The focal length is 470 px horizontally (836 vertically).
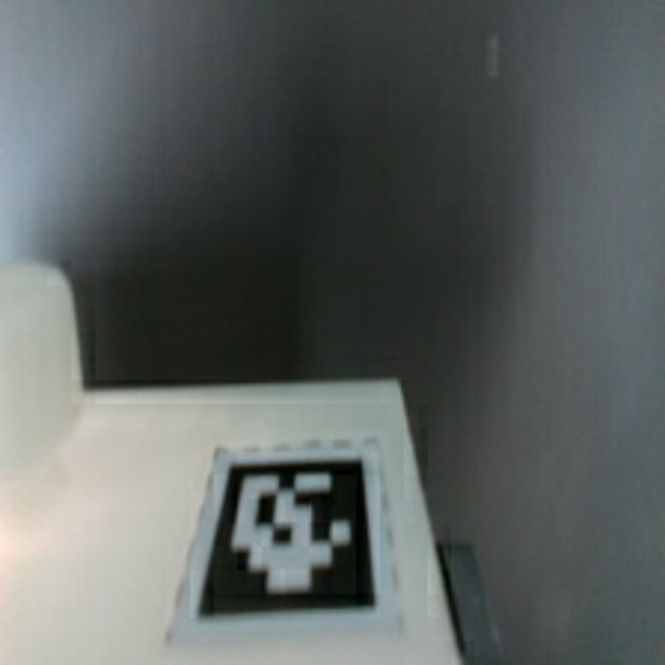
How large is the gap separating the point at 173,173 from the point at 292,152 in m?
0.035

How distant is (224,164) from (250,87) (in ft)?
0.049

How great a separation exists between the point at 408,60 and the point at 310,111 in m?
0.029

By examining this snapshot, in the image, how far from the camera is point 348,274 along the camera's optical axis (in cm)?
14.3

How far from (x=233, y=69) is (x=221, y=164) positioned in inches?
0.61

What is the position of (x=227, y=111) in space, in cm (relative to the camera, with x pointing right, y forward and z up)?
(-3.2, 13.5, 3.5)

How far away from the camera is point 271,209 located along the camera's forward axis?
0.457ft

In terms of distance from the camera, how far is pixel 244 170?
137 mm

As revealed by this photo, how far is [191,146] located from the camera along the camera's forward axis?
13.6 cm

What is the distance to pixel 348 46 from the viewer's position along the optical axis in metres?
0.132

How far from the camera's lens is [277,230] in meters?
0.140

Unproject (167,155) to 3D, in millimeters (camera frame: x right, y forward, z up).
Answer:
(-49, 137, 28)

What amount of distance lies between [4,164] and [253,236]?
7.3 centimetres

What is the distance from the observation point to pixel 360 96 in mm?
134

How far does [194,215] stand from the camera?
0.139 meters

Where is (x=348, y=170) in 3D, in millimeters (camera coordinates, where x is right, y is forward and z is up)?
(3, 138, 26)

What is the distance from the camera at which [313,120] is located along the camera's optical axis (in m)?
0.135
